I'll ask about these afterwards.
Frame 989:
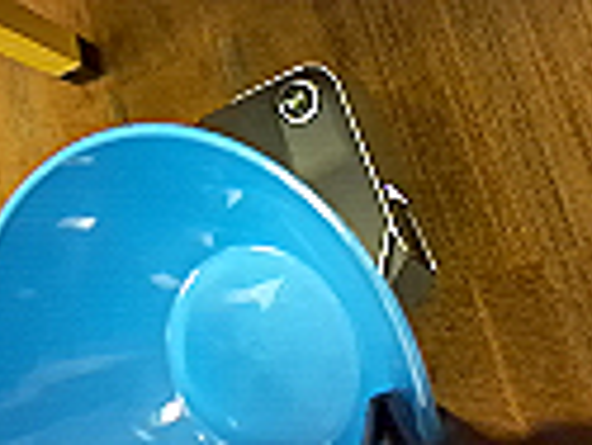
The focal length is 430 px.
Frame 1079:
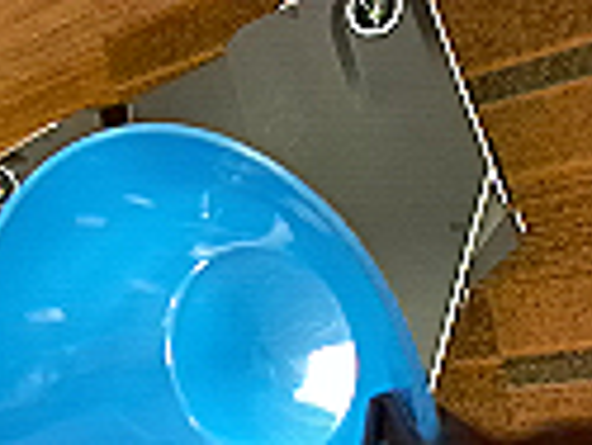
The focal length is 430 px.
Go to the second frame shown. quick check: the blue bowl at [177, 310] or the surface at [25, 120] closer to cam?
the blue bowl at [177, 310]

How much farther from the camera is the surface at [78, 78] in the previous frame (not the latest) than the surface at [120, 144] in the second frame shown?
96.8 centimetres

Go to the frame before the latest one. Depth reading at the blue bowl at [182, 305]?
19.8 centimetres

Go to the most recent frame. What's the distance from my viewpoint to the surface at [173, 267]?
20.4 centimetres

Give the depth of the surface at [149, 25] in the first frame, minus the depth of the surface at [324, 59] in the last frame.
60.7 centimetres

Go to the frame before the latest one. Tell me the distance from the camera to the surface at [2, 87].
123.2 centimetres

